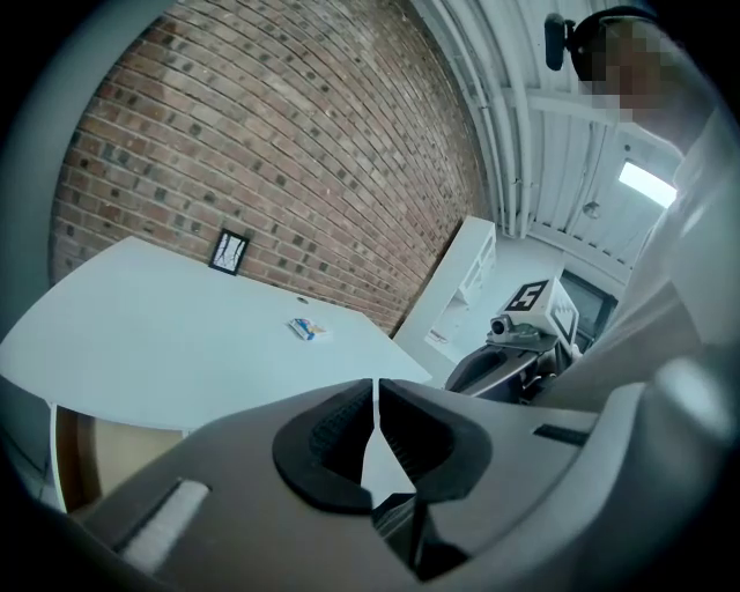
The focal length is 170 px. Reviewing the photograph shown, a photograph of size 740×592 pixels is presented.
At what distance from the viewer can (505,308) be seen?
20.5 cm

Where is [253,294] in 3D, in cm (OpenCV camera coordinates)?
(-43.1, 0.7, 55.9)

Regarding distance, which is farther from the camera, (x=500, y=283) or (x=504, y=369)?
(x=500, y=283)

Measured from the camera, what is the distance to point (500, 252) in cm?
226.2

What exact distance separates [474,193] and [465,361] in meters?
1.920

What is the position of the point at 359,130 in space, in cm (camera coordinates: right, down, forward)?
(-6.4, -73.3, 61.8)

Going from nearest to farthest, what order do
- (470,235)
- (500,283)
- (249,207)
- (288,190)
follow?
(249,207)
(288,190)
(470,235)
(500,283)

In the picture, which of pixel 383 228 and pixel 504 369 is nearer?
pixel 504 369

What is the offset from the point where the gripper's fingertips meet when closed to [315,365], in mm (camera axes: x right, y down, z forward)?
(-161, 141, 317)

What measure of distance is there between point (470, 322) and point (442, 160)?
6.588 ft

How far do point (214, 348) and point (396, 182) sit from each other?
1055 mm

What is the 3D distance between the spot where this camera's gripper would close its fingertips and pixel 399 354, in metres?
0.784

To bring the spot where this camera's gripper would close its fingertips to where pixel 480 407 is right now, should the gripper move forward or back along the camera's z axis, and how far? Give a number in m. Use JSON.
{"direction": "back", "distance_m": 0.050}

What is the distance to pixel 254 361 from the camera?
31.8 cm

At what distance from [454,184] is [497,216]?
1.408m

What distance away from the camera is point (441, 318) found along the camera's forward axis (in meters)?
2.079

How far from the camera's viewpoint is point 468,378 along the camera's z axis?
186mm

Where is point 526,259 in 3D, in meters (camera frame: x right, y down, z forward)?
(2.225, -0.475, 2.035)

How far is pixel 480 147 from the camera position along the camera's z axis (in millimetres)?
1224

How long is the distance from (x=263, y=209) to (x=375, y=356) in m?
0.727

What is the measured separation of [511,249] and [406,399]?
3.019 meters

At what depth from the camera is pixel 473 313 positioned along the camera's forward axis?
223.7cm

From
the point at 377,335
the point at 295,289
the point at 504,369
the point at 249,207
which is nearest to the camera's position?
the point at 504,369

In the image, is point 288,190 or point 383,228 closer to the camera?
point 288,190

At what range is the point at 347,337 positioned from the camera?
2.334 feet

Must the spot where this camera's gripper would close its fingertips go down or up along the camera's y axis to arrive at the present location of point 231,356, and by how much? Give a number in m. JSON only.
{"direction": "down", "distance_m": 0.079}

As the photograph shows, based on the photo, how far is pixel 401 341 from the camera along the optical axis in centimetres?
150.9
